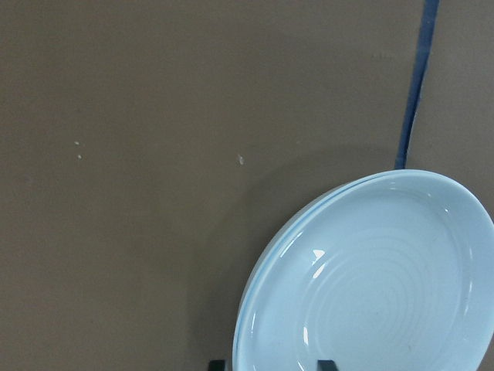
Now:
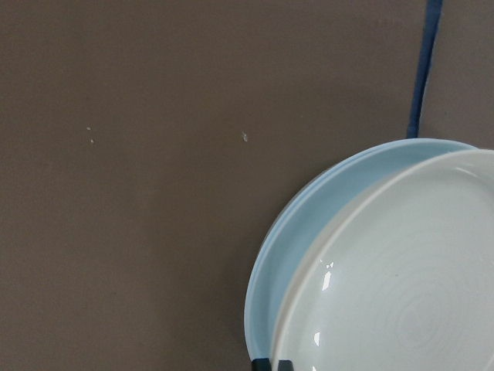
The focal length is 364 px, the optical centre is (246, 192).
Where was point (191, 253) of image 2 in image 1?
[178, 279]
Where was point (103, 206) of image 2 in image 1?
[87, 227]
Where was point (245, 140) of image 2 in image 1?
[241, 163]
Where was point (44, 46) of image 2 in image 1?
[35, 53]
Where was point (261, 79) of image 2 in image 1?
[260, 103]
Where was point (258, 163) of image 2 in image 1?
[252, 187]
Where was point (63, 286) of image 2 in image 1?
[34, 314]
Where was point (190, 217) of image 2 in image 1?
[179, 241]
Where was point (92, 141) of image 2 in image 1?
[79, 156]
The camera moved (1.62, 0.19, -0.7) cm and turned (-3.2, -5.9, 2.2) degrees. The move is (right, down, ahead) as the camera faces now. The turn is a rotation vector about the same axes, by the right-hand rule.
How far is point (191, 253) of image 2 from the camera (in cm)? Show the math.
Match in image 1: (178, 279)
Lens distortion: small
Without the rotation = (178, 279) rotated by (3.2, 5.9, -2.2) degrees = (220, 259)
Parallax in x = 220 − 191 = 29 px
Pixels from centre = 220 − 246 = -26 px
Depth = (focal length × move right − pixels from centre × move ahead) ÷ parallax = (364 × 1.62 − (-26) × (-0.7)) ÷ 29 = (589.68 − 18.2) ÷ 29 = 571.48 ÷ 29 = 19.7 cm
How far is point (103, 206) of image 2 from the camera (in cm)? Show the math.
Match in image 1: (87, 227)
Lens distortion: small
Without the rotation = (87, 227) rotated by (3.2, 5.9, -2.2) degrees = (131, 211)
Parallax in x = 131 − 103 = 28 px
Pixels from centre = 131 − 246 = -115 px
Depth = (focal length × move right − pixels from centre × move ahead) ÷ parallax = (364 × 1.62 − (-115) × (-0.7)) ÷ 28 = (589.68 − 80.5) ÷ 28 = 509.18 ÷ 28 = 18.2 cm
